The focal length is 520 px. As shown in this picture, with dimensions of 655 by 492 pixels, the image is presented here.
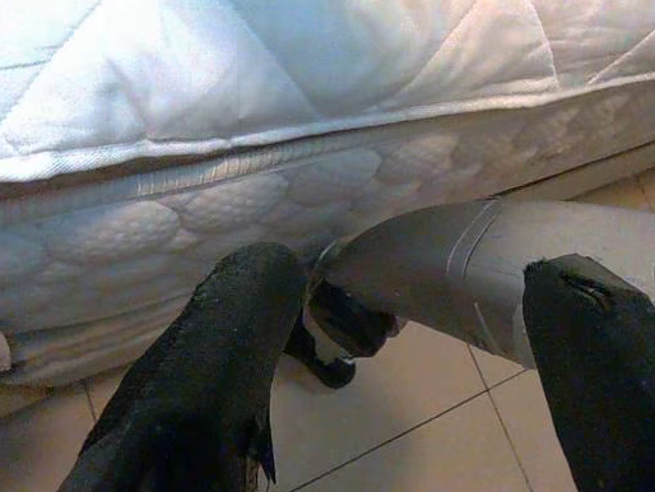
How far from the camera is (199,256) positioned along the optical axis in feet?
1.07

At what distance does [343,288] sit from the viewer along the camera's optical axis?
0.42m

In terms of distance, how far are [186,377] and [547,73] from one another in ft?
0.98

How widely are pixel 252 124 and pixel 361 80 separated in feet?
0.18

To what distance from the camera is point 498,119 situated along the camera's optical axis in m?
0.32

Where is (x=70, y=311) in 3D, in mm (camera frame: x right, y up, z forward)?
(-161, -41, 335)

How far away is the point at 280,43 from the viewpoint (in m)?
0.22

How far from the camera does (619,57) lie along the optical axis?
325 millimetres

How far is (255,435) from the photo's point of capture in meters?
0.08

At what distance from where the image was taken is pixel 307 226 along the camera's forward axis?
0.36m

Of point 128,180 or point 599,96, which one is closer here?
point 128,180

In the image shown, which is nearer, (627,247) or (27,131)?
(27,131)

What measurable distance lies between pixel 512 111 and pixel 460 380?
1.795 feet

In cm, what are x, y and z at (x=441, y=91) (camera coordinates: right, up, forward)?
(6.1, 8.3, 27.0)

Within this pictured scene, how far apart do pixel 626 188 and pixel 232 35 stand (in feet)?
2.92

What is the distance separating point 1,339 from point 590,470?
0.35 meters

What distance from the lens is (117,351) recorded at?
47.1cm

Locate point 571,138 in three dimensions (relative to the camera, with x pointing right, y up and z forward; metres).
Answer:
(0.208, 0.092, 0.424)

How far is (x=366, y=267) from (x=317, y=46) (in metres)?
0.18

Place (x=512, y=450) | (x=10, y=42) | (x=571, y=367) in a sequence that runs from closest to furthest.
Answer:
(x=571, y=367), (x=10, y=42), (x=512, y=450)

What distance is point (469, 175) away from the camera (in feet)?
1.36

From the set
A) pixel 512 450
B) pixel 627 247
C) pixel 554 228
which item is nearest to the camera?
pixel 627 247

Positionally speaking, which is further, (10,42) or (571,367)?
(10,42)
